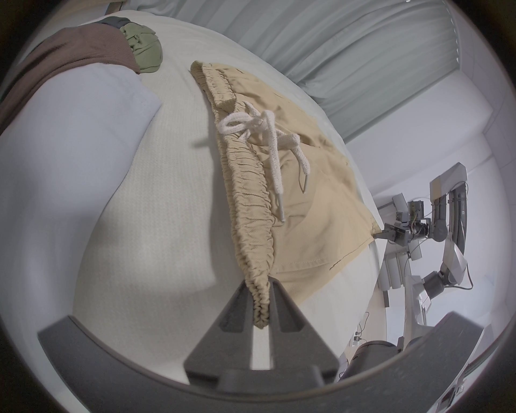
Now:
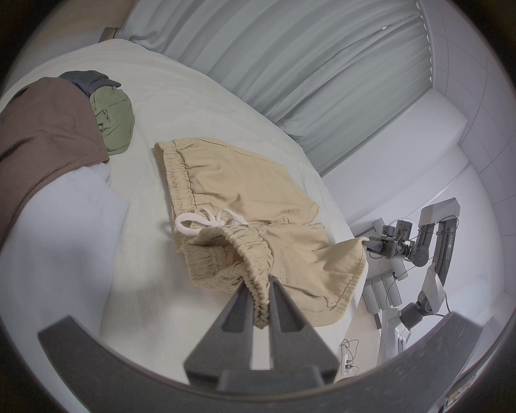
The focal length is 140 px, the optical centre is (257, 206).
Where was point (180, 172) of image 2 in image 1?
[218, 84]
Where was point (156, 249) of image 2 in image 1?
[191, 145]
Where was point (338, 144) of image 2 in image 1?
[363, 110]
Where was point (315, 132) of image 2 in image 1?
[338, 95]
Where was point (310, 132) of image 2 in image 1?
[333, 94]
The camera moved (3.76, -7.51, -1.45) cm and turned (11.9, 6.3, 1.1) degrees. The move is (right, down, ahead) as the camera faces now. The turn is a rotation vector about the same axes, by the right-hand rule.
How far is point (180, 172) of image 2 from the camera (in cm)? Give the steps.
Match in image 1: (218, 84)
Lens distortion: too large to triangulate
Estimated depth ~ 17.3 cm
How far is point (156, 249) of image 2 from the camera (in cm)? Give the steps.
Match in image 1: (191, 145)
Lens distortion: too large to triangulate
Estimated depth ~ 12.6 cm
